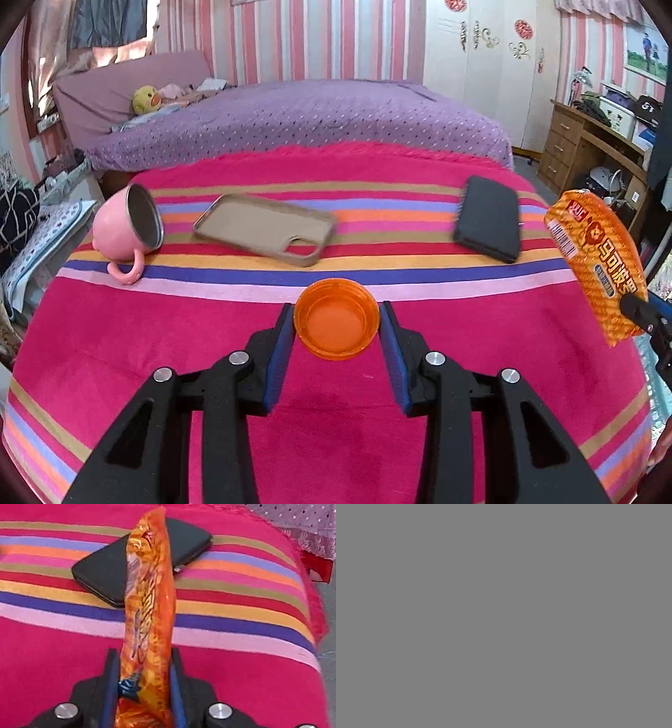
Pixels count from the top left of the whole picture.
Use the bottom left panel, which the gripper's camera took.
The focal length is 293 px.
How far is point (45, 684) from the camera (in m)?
0.189
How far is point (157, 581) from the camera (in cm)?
13.5
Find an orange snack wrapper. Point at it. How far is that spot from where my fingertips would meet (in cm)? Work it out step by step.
Where the fingertips would meet: at (144, 660), depth ≈ 12.9 cm
Orange snack wrapper: at (148, 610), depth ≈ 12.9 cm
Ahead = object depth - fingertip depth = 12.9 - 12.9 = 0.0 cm
Right of the fingertips ≈ 0.2 cm
Down from the fingertips ≈ -2.3 cm
Straight-line distance = √(ahead² + right² + down²) = √(0.0² + 0.2² + (-2.3)²) = 2.3 cm
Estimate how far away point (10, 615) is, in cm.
24.9
